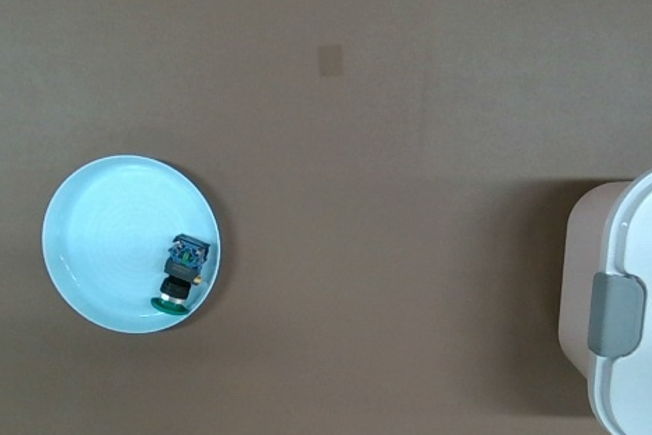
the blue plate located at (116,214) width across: 19 centimetres
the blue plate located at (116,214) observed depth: 57 centimetres
